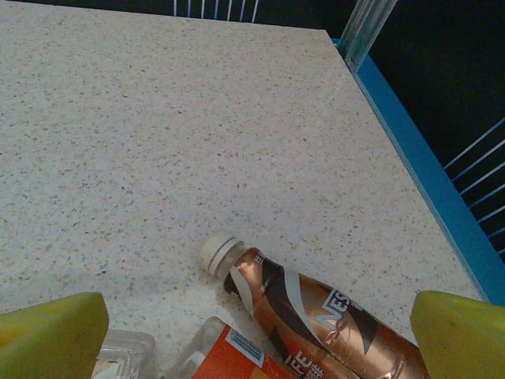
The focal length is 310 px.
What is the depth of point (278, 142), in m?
0.327
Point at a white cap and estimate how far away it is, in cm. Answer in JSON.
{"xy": [222, 241], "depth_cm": 21.8}
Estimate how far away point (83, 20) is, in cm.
36.8
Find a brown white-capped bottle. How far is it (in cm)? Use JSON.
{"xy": [325, 337], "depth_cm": 17.6}
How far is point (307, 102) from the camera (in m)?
0.374
